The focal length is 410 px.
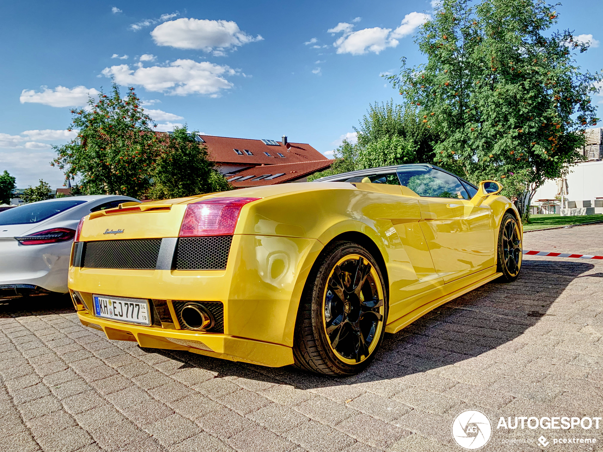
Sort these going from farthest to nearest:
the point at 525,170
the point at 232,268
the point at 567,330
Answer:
1. the point at 525,170
2. the point at 567,330
3. the point at 232,268

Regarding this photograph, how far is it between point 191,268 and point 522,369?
1.94 meters

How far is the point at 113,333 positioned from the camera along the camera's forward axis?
2414 mm

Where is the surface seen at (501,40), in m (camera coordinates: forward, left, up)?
(16.45, -8.08, 7.50)

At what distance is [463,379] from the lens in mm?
2229

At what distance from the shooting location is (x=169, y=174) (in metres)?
26.4

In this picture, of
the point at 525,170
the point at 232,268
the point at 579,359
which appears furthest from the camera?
the point at 525,170

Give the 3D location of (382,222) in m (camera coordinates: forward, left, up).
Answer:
(2.63, -0.52, 0.02)

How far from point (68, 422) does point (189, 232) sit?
42.6 inches

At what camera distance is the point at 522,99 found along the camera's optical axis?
617 inches

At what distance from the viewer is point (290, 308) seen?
204cm

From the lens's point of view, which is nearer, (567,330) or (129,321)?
(129,321)

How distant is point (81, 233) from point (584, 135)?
20.6 meters

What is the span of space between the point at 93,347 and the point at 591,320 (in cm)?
387

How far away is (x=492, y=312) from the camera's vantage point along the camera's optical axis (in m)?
3.53

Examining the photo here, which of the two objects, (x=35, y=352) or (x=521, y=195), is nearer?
(x=35, y=352)

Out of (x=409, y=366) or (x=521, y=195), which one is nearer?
(x=409, y=366)

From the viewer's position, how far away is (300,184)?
2596 millimetres

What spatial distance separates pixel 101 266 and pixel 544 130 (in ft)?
58.2

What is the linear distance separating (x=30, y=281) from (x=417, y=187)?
390cm

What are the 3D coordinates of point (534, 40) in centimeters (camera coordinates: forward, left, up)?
(1705, -974, 777)

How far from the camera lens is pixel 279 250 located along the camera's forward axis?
202 centimetres

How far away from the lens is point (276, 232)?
204 cm
